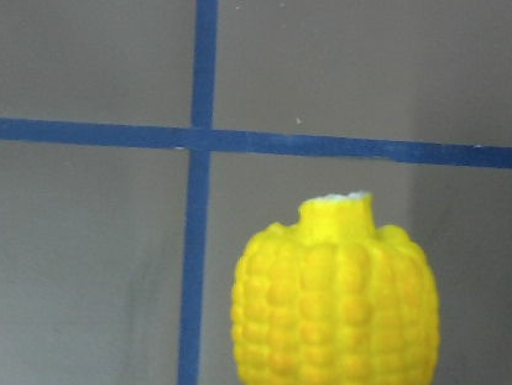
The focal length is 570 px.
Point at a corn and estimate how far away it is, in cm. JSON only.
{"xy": [337, 328], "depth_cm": 12.5}
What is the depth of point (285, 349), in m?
0.127
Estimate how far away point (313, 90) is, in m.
0.266
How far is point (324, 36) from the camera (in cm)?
26.5
